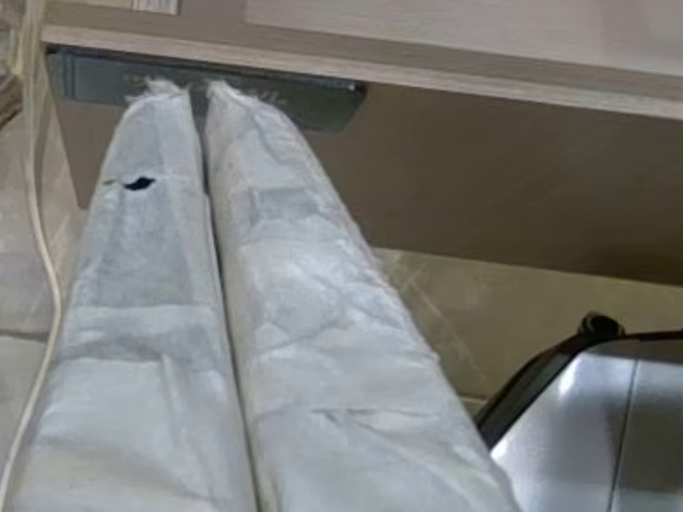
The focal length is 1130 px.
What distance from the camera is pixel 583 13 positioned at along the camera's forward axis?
53.3 cm

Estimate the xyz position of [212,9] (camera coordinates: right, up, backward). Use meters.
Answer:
(-0.059, 0.112, -0.507)

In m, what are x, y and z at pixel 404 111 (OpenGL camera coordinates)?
(0.016, 0.042, -0.331)

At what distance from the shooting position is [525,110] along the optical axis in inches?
12.63

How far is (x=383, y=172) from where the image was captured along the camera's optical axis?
0.377 m

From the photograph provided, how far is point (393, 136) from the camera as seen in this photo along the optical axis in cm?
34.9

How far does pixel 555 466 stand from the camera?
20.06 inches

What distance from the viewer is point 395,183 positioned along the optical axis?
1.260 feet

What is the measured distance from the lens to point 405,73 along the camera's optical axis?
313 millimetres

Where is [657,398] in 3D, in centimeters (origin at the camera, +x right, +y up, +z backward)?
(12.8, -5.9, -52.2)

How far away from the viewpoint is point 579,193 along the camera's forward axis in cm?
39.1

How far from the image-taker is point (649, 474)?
20.26 inches
